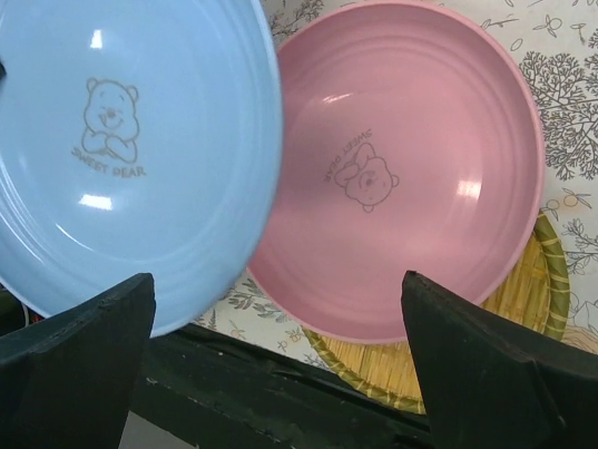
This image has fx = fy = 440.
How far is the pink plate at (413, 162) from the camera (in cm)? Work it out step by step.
True size ≈ 18.6 cm
Opposite edges: (380, 343), (426, 5)
Size in the image = √((426 − 380)² + (343 − 5)²) = 341 px
Distance from the camera = focal length × true size ÷ size in the image = 440 × 18.6 ÷ 341 = 24.0 cm
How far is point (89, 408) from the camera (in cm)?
9.8
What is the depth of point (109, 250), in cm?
21.5
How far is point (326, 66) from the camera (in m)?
0.285
